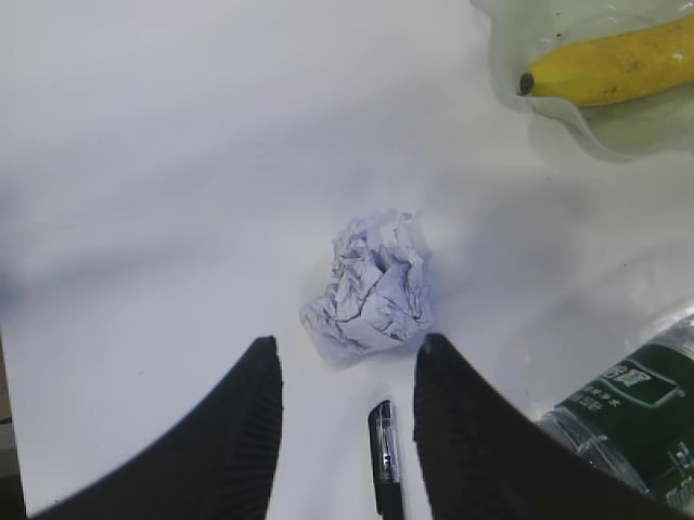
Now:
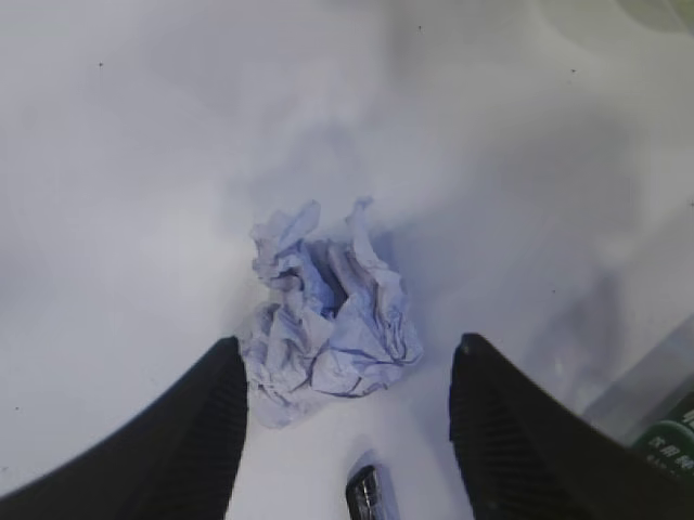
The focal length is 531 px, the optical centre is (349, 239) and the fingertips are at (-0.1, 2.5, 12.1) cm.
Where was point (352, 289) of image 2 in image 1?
[393, 263]
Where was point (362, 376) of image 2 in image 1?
[392, 318]
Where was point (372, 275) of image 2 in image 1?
[407, 257]
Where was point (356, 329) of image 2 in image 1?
[392, 285]
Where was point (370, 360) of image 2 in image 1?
[398, 308]
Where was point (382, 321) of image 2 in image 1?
[408, 289]
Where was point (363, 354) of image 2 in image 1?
[394, 303]
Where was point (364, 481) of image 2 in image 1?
[382, 409]
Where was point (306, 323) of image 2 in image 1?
[364, 272]
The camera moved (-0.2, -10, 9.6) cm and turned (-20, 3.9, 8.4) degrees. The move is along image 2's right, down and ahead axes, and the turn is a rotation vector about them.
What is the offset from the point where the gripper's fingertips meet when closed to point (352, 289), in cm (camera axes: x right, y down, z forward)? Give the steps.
Match in image 1: (393, 263)
Lens distortion: small
Without the rotation = (393, 263) rotated by (20, -3.9, -8.4) degrees = (347, 69)
Parallax in y = 69 - 289 = -220 px
Pixels from centre = 69 - 239 = -170 px
Depth = (focal length * move down - pixels from centre * move ahead) / parallax = (531 * (-10) - (-170) * 9.6) / (-220) = (-5310 - (-1632)) / (-220) = -3678 / (-220) = 16.7 cm
Right of the camera = (x - centre x) * depth / focal length = (352 - 349) * 16.7 / 531 = 0.1 cm
Down from the camera = (y - centre y) * depth / focal length = (289 - 239) * 16.7 / 531 = 1.6 cm
From the fingertips = (right, down, depth) - fingertips = (0.1, 1.6, 16.7) - (-0.1, 2.5, 12.1) = (0.2, -0.9, 4.6) cm
Between the fingers? no
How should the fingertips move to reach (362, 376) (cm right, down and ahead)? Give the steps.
Match in image 1: (392, 318)
Lens distortion: small
Without the rotation = (392, 318) rotated by (20, -3.9, -8.4) degrees = (353, 127)
Parallax in y = 127 - 376 = -249 px
Pixels from centre = 127 - 239 = -112 px
Depth = (focal length * move down - pixels from centre * move ahead) / parallax = (531 * (-10) - (-112) * 9.6) / (-249) = (-5310 - (-1075.2)) / (-249) = -4234.8 / (-249) = 17.0 cm
Right of the camera = (x - centre x) * depth / focal length = (362 - 349) * 17.0 / 531 = 0.4 cm
Down from the camera = (y - centre y) * depth / focal length = (376 - 239) * 17.0 / 531 = 4.4 cm
From the fingertips = (right, down, depth) - fingertips = (0.4, 4.4, 17.0) - (-0.1, 2.5, 12.1) = (0.5, 1.9, 4.9) cm
Between the fingers? no
